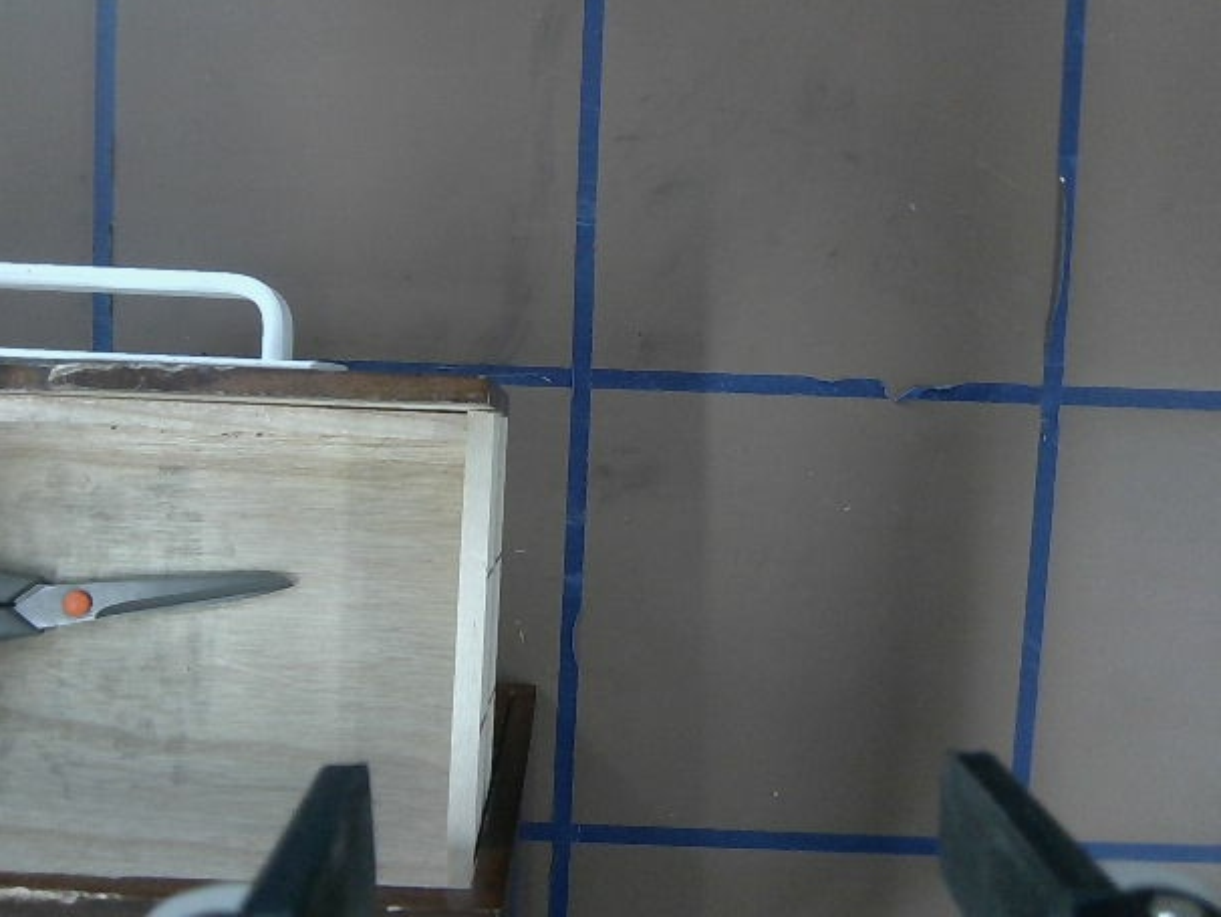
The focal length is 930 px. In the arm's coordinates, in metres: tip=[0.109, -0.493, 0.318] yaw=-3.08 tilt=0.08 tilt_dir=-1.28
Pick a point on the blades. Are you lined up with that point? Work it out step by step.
Blades: pixel (156, 595)
Going straight down, the gripper lands at: (618, 536)
Error right in the image ~ -0.174 m
Error up in the image ~ -0.001 m
Image right, in the arm's axes = (cos(yaw), sin(yaw)) = (cos(-3.08), sin(-3.08)) = (-0.998, -0.062)
Image up, in the arm's axes = (-sin(yaw), cos(yaw)) = (0.062, -0.998)
Move = error right * image right + error up * image up = -0.174 * (-0.998, -0.062) + (-0.001) * (0.062, -0.998) = (0.174, 0.012) m
Target = tip + move = (0.109, -0.493) + (0.174, 0.012) = (0.283, -0.481) m
Length of the move = sqrt(0.174**2 + 0.012**2) = 0.174 m
Lined up (within 0.02 m)? 0.174 >= 0.02, so no
